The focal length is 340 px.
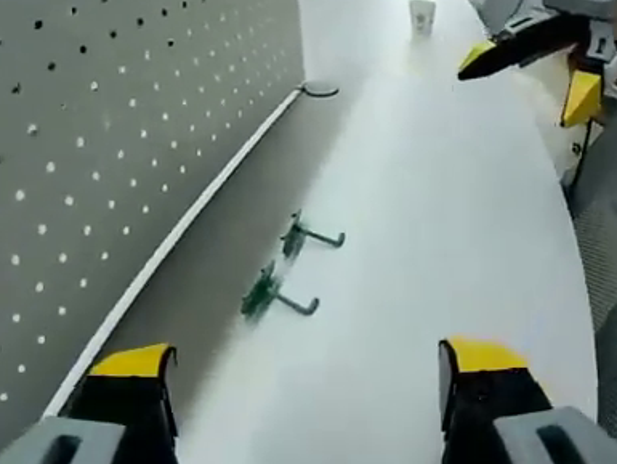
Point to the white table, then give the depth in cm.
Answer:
[428,278], 24.0 cm

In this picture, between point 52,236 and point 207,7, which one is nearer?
point 52,236

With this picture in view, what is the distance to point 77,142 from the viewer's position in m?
0.166

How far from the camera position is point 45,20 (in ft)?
0.369

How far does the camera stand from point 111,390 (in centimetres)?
7.5

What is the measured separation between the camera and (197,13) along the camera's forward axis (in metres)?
0.227

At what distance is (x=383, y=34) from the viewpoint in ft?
2.249

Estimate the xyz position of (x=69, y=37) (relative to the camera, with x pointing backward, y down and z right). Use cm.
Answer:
(-13.3, -10.5, -13.7)

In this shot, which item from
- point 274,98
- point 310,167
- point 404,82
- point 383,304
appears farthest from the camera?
point 404,82

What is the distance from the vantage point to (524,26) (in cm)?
21.2

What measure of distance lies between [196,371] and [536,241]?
28.7 cm

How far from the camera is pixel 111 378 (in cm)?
8.0

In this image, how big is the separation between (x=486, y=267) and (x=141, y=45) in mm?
304

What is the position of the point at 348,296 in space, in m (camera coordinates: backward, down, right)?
(-0.237, 0.046, 0.028)

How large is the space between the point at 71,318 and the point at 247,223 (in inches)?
6.61

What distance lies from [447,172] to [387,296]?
16.2 centimetres

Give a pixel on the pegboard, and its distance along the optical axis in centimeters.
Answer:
[28, 118], 12.7 centimeters

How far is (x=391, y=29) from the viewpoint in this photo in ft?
2.363

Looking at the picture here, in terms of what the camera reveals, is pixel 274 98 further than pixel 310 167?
Yes
